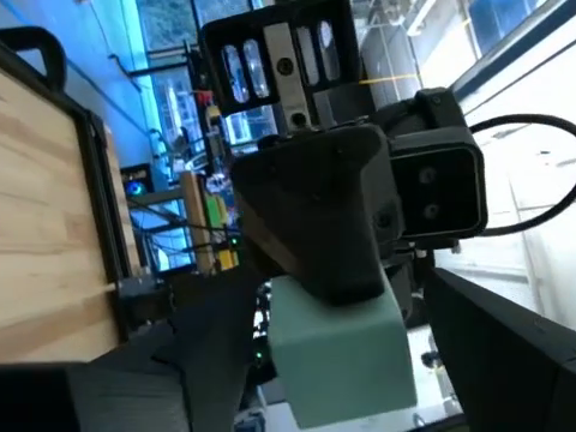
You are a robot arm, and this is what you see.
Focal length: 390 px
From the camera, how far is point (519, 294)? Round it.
Maybe 304 centimeters.
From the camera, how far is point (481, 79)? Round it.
Maybe 276 centimeters.
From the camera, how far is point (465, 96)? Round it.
Maybe 300 centimeters.
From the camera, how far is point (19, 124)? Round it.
Maybe 53 centimeters.
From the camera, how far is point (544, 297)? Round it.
Maybe 275 centimeters.
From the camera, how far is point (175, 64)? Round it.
Maybe 482 centimeters.
